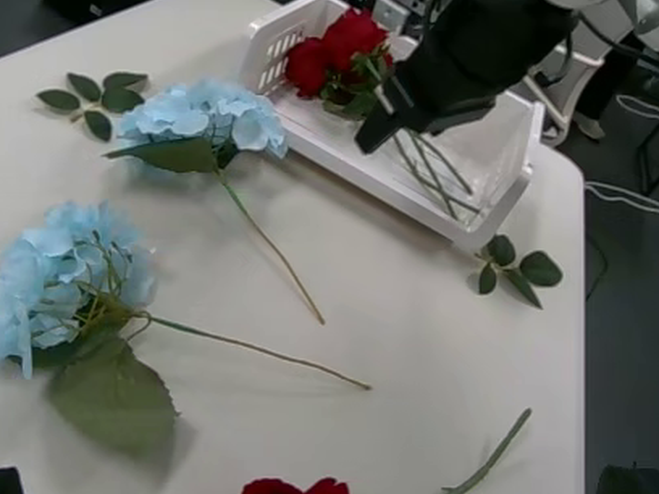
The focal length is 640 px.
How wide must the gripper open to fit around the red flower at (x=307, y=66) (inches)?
~2.0 in
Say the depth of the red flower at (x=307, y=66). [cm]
~84.9 cm
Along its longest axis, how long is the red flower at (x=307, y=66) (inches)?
~3.0 in
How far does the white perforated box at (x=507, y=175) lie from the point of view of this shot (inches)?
~29.3 in
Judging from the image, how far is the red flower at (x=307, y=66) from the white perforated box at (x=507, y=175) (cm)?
~29.6 cm
